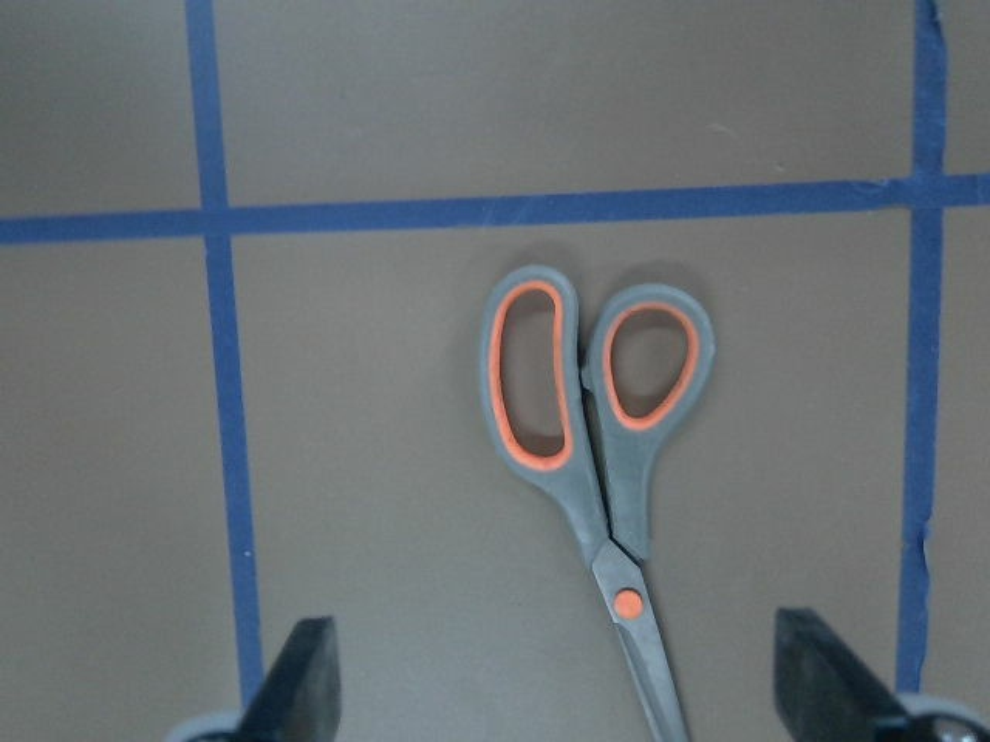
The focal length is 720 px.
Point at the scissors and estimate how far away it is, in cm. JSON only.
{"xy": [613, 541], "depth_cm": 25.5}
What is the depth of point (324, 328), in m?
0.258
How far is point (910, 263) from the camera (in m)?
0.233
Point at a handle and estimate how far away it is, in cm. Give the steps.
Pixel: (565, 475)
Opposite edges: (488, 425), (583, 412)
Size in pixels = √((583 − 488)² + (425 − 412)²) = 96 px
Real size ≈ 3.4 cm
Distance = focal length × real size / size in pixels = 720 × 3.4 / 96 = 25.5 cm
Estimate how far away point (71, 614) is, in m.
0.285
